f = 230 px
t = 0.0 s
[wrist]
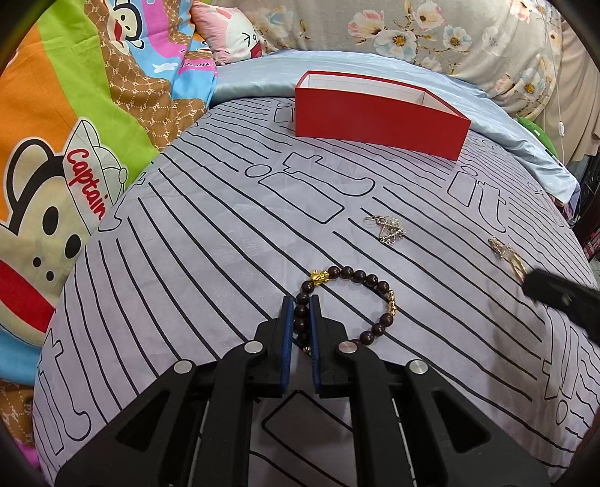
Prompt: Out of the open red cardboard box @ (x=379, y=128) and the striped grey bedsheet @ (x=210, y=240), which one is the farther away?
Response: open red cardboard box

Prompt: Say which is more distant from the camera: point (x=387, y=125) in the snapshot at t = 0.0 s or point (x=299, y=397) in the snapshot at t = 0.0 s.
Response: point (x=387, y=125) in the snapshot at t = 0.0 s

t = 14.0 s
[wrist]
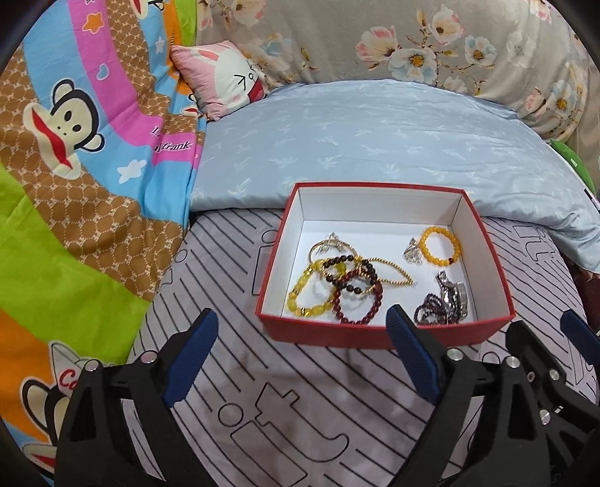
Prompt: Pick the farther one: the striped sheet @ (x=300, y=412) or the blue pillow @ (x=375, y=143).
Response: blue pillow

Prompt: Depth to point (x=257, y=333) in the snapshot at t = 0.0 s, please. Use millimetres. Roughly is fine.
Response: 93

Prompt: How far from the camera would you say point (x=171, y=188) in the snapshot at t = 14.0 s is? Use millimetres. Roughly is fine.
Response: 356

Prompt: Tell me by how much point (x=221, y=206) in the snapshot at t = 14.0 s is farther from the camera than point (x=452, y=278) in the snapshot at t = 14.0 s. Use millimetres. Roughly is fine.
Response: 125

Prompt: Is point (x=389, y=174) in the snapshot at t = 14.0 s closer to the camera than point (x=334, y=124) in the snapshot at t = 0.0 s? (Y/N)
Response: N.

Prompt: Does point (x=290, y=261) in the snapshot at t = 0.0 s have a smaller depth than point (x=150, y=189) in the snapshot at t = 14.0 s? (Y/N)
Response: Y.

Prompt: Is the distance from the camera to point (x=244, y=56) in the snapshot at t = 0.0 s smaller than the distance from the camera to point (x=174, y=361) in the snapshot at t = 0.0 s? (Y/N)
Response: N.

